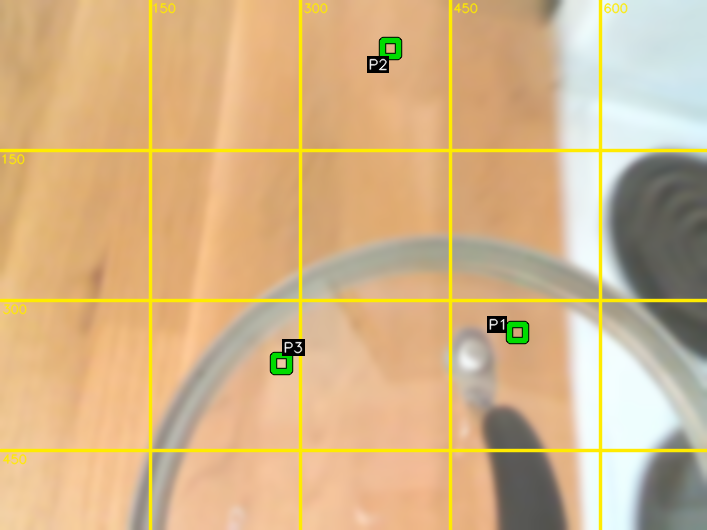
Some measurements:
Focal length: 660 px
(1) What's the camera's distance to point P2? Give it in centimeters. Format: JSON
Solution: {"value_cm": 51.1}
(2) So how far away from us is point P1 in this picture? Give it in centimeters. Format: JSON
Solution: {"value_cm": 44.7}
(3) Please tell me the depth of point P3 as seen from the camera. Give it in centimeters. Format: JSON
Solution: {"value_cm": 39.1}
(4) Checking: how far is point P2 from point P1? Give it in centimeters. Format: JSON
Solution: {"value_cm": 23.7}
